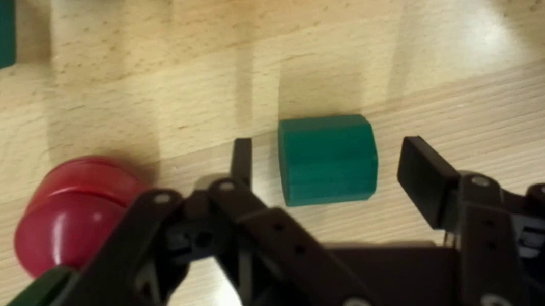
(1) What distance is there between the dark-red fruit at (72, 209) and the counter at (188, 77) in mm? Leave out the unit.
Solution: 72
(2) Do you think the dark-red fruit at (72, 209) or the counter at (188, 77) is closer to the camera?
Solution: dark-red fruit
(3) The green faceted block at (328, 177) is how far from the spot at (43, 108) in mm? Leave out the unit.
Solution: 131
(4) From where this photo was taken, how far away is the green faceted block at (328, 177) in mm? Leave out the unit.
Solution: 150
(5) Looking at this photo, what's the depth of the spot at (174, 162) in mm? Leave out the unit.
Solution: 184
